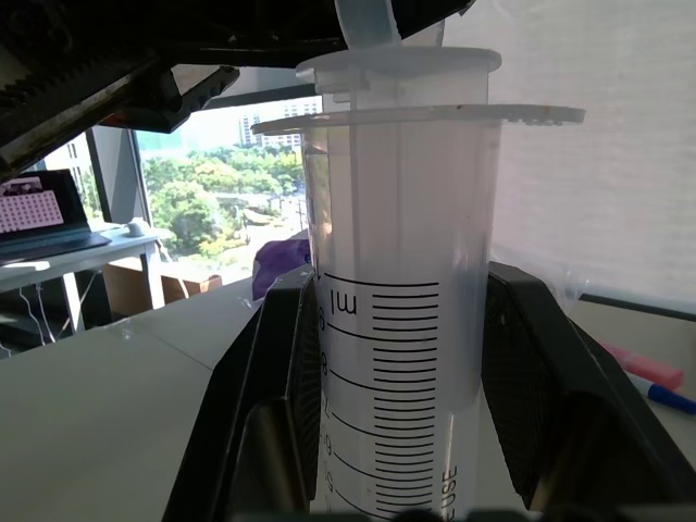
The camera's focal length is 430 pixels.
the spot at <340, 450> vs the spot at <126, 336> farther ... spot at <126, 336>
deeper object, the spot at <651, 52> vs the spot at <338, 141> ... spot at <651, 52>
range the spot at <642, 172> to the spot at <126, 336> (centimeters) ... 67
